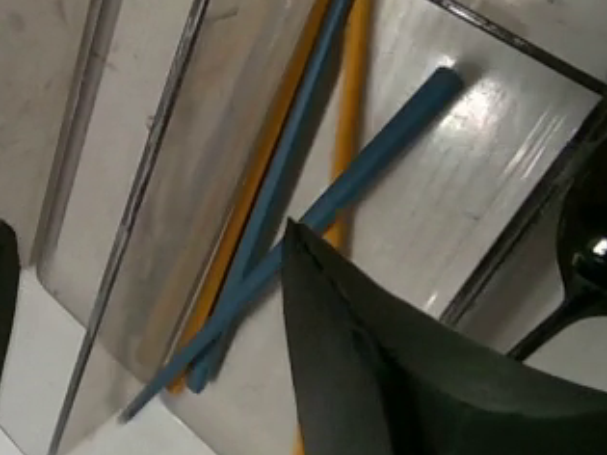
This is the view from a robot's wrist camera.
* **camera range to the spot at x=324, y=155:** 9.0 in.
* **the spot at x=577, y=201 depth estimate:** 7.4 in.
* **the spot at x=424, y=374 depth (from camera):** 3.2 in.
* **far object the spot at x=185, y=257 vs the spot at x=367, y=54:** The spot at x=185, y=257.
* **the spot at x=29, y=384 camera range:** 11.6 in.
